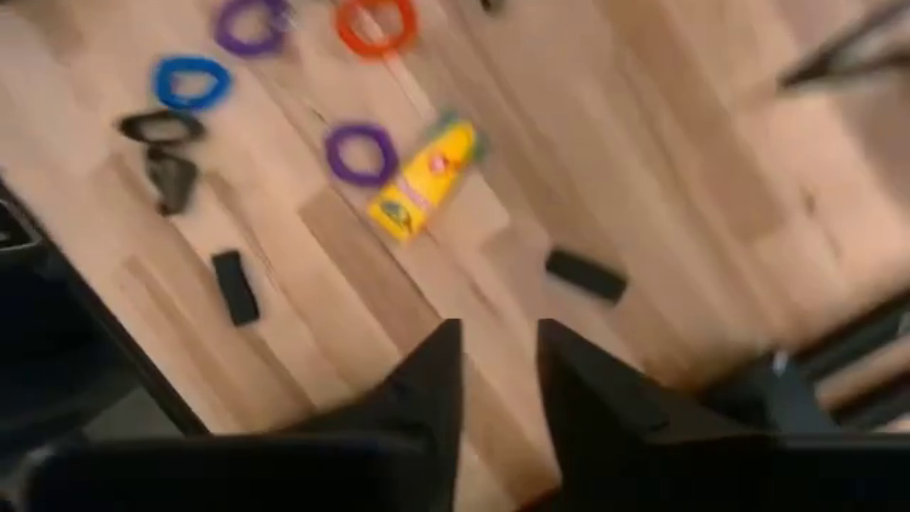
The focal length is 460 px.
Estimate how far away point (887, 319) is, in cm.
33.2
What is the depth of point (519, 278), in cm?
35.2
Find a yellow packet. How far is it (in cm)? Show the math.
Pixel: (423, 179)
Edges: (384, 230), (472, 124)
Apparent size = sqrt((472 - 384)^2 + (230 - 124)^2) = 138 px
Actual size ≈ 9.9 cm
Depth = focal length * actual size / apparent size = 460 * 9.9 / 138 = 33.0 cm
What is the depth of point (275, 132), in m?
0.34
